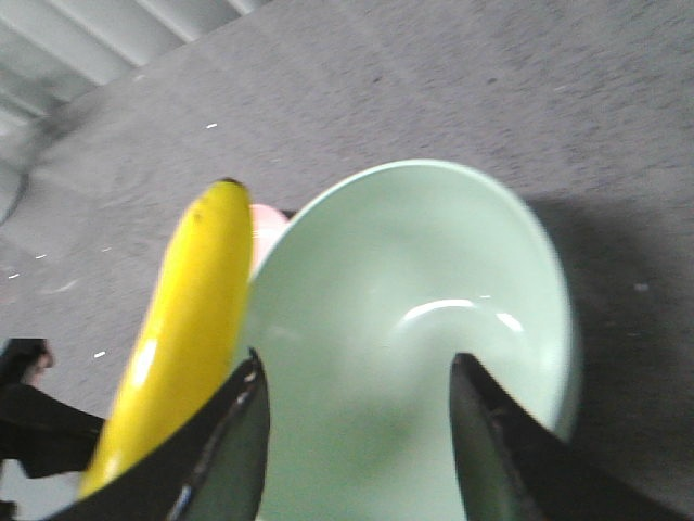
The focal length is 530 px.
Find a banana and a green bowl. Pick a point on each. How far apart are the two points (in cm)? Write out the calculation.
Banana: pixel (181, 357), depth ≈ 17.6 cm
Green bowl: pixel (418, 263), depth ≈ 33.2 cm
Gap in the image plane ≈ 10.2 cm
Depth gap = 33.2 - 17.6 = 15.6 cm
Distance = √(gap in the image plane² + depth gap²) = √(10.2² + 15.6²) = 18.6 cm
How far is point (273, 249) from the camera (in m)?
0.322
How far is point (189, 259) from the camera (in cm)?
19.2
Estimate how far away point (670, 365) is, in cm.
25.2
